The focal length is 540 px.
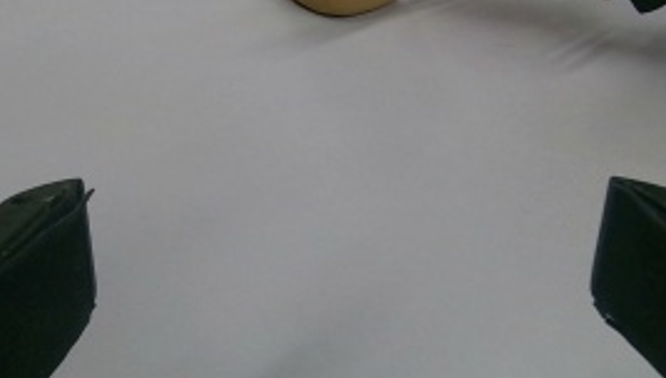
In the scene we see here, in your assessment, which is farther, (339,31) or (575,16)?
(575,16)

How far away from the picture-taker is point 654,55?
0.364 m

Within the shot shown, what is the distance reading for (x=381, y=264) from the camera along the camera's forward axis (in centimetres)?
19.6

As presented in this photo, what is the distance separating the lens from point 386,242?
0.671 ft

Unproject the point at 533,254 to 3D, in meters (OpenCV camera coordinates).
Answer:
(0.075, 0.025, 0.213)

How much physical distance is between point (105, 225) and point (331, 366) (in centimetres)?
9.3

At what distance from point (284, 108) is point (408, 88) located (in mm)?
71

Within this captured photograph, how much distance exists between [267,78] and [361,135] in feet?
0.199

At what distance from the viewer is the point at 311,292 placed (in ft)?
0.597

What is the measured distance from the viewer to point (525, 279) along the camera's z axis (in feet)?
0.666

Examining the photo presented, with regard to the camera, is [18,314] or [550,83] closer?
[18,314]

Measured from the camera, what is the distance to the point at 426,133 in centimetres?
26.0

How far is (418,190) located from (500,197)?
0.116 feet

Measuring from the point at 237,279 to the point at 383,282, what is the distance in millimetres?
51

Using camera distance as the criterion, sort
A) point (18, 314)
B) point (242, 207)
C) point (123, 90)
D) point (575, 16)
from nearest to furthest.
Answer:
point (18, 314), point (242, 207), point (123, 90), point (575, 16)

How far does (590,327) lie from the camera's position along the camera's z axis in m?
0.192

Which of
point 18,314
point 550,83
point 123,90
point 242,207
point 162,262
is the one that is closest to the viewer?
point 18,314

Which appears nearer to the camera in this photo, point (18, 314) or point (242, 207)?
point (18, 314)

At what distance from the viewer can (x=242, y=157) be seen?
0.738 ft

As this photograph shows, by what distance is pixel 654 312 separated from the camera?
83 millimetres

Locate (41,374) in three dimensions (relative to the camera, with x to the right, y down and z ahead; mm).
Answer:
(-40, 26, 72)

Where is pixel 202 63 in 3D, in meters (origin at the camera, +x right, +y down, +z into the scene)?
(-0.068, -0.065, 0.273)

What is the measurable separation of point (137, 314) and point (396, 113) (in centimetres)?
15.8
